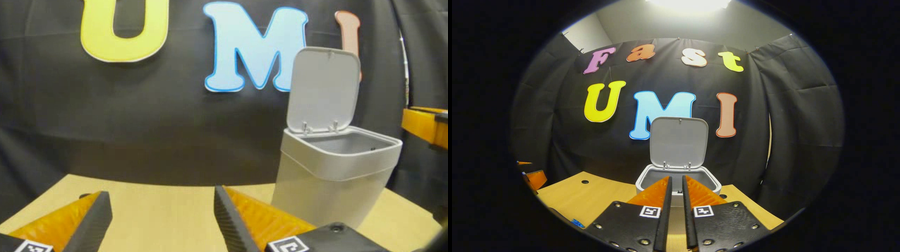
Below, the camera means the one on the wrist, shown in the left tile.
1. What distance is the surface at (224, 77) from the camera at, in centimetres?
About 71.8 centimetres.
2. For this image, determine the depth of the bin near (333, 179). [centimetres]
About 35.5 centimetres.
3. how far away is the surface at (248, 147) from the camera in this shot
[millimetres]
About 798 millimetres.
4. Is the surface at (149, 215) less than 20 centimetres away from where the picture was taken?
No.
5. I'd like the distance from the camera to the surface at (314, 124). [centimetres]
About 55.1 centimetres.
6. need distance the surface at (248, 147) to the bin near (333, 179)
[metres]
About 0.457 metres.
